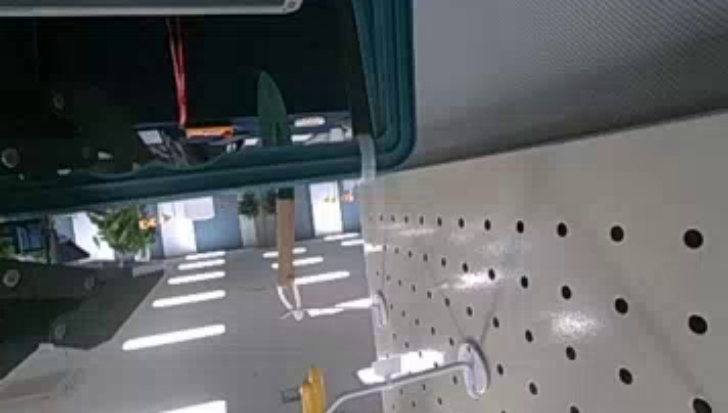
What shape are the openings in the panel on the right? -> Round
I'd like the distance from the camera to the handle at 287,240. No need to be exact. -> 0.4 metres
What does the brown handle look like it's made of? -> It looks like it's made of wood.
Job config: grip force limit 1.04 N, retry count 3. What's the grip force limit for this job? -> 1.04 N
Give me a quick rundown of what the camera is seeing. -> The view looks upside down, with rows of bright ceiling lights in the lower part of the frame. A light perforated panel with hooks fills the right side, and a tool with a green blade and a brown handle hangs near the middle. A teal rounded frame or rim crosses the top left, with some plants in the background.
